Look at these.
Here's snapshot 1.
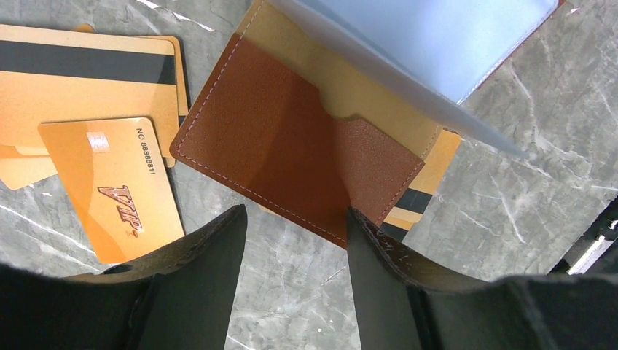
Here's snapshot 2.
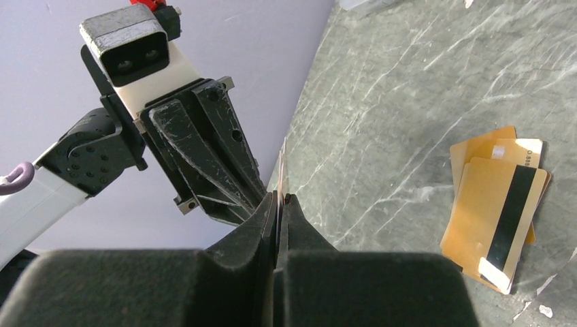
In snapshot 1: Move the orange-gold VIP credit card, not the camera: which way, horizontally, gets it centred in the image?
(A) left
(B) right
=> (B) right
